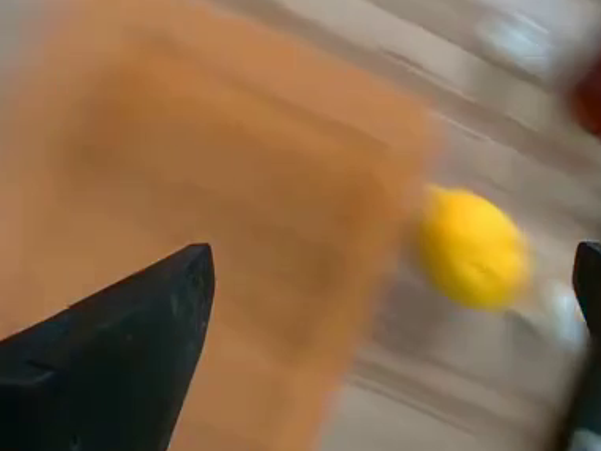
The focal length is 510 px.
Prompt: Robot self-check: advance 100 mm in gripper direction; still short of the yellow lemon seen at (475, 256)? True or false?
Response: True

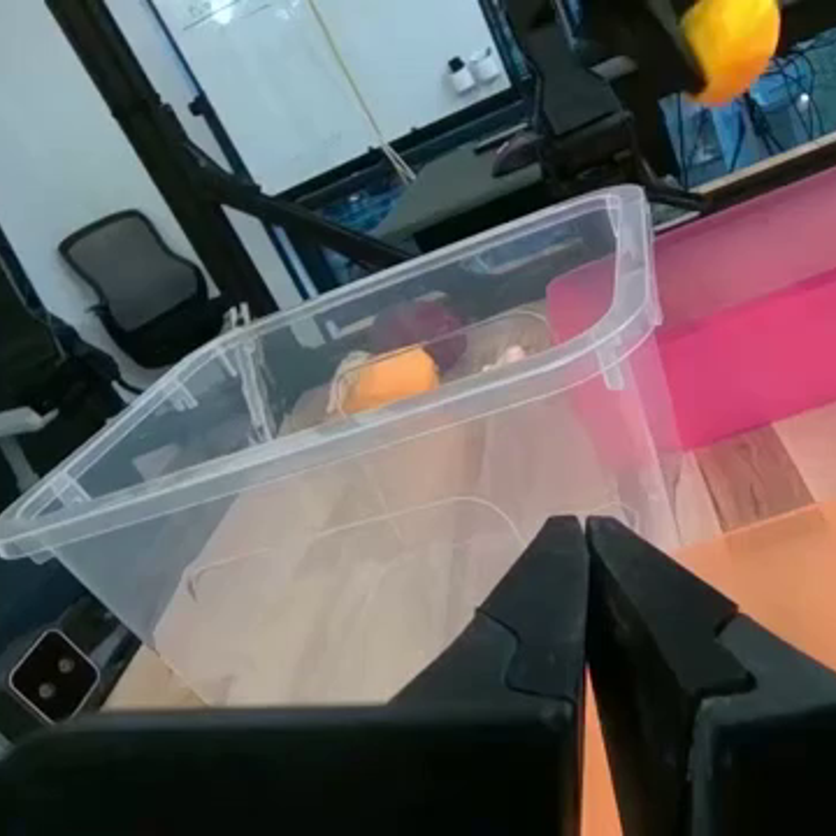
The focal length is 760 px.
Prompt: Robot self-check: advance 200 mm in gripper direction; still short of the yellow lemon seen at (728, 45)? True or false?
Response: True

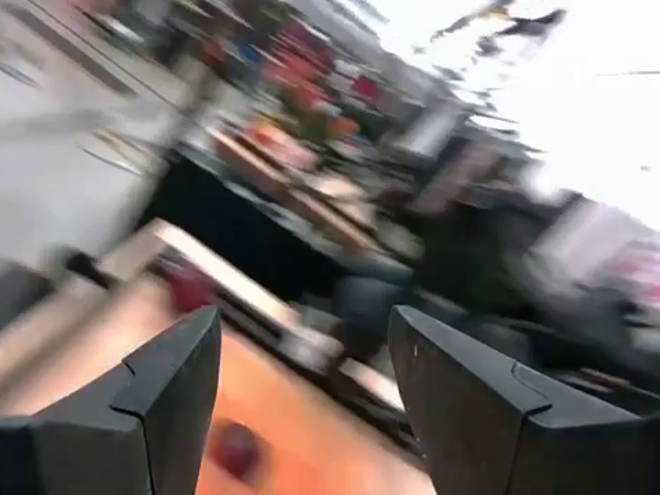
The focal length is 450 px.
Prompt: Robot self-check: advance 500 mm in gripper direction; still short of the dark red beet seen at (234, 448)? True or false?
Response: False

